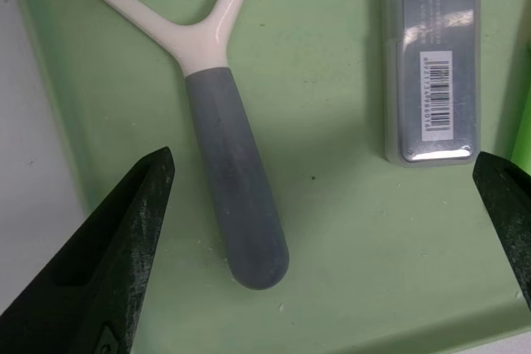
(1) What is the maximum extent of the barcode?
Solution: From one end to the other, the barcode is roughly 3.4 centimetres.
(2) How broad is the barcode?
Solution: The barcode is roughly 1.3 centimetres across.
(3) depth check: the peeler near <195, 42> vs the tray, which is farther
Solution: For the peeler near <195, 42> versus the tray, the deeper object is the tray.
